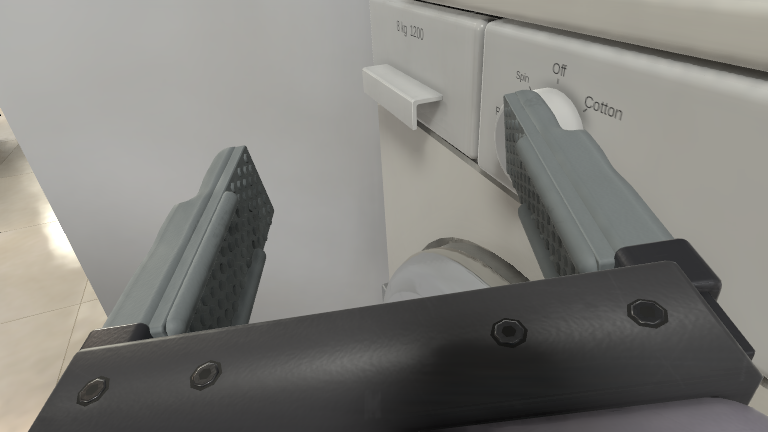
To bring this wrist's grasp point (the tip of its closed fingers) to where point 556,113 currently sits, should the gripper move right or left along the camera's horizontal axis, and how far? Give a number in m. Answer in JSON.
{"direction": "right", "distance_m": 0.083}

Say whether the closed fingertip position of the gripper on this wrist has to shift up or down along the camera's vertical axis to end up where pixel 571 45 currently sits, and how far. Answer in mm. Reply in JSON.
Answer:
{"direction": "up", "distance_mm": 61}

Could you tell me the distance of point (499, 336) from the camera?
0.197ft

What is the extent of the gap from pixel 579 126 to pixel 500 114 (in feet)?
0.144

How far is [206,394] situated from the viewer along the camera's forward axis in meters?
0.063

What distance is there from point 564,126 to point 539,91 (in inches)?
1.00

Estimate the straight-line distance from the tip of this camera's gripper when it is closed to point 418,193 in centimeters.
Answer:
30.6

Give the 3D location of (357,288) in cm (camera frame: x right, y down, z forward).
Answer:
(-4.3, 11.6, 72.8)

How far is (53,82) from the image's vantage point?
45.5cm

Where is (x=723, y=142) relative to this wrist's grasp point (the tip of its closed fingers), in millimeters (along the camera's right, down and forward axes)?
(119, -6, 5)

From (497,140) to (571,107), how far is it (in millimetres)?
45

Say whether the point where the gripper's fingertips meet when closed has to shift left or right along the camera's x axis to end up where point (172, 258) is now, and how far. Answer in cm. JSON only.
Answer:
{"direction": "left", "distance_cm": 4.7}

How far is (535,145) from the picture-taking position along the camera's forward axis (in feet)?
0.371

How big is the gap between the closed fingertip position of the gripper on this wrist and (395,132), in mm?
333

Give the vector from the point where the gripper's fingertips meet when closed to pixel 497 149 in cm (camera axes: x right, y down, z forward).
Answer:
(6.5, -1.7, 10.2)

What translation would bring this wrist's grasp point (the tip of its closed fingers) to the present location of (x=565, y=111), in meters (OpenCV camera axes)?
(0.088, -0.030, 0.063)

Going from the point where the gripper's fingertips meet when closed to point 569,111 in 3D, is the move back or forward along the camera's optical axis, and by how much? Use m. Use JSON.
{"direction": "forward", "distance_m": 0.064}

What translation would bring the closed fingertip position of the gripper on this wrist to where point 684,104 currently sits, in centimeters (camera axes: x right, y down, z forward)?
(11.2, -2.1, 1.5)

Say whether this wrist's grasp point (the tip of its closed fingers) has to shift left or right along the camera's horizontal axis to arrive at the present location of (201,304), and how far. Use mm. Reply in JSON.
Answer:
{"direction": "left", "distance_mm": 41}

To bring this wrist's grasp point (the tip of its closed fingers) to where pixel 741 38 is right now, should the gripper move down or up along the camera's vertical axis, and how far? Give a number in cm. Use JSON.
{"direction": "up", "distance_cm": 3.7}
